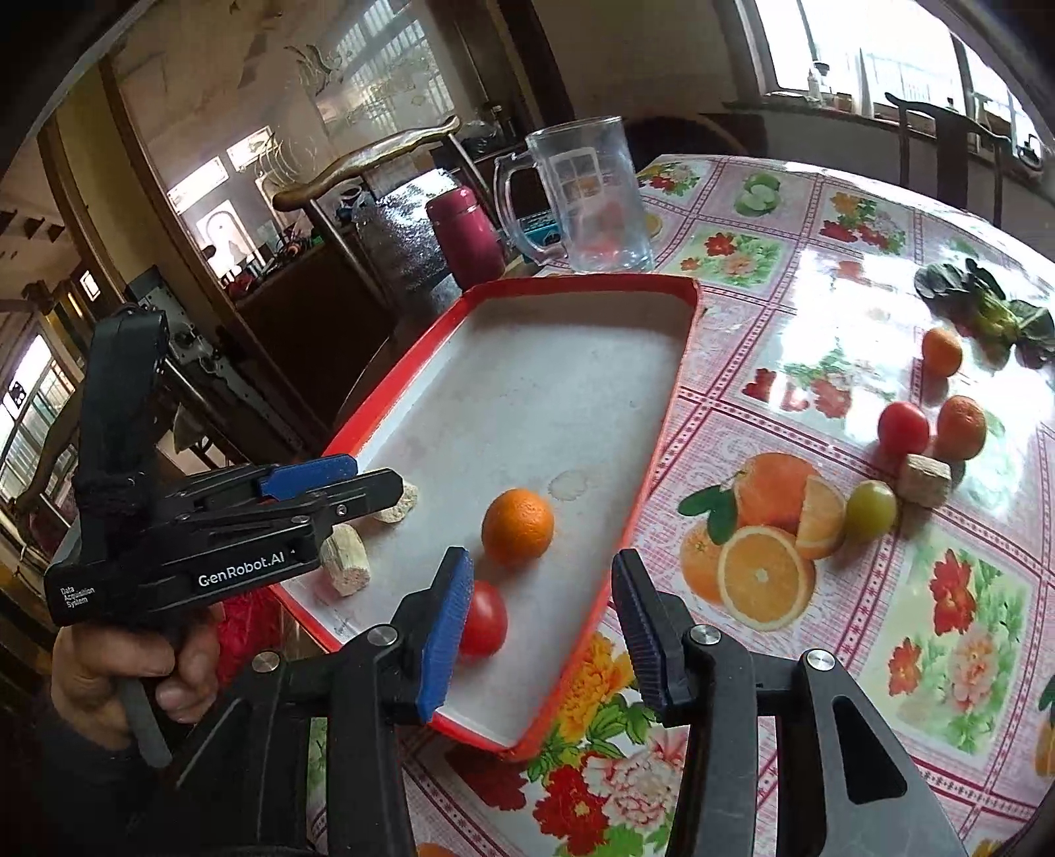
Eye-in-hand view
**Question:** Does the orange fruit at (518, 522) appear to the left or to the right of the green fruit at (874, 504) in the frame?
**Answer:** Left.

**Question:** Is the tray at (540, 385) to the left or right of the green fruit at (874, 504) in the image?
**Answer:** Left.

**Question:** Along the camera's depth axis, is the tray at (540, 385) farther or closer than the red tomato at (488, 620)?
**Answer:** Farther.

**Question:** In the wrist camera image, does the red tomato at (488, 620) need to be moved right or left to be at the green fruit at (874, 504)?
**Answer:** Right.

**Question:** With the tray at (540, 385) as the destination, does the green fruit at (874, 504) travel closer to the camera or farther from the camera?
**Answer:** Farther.

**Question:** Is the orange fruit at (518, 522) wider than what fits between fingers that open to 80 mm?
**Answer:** No.

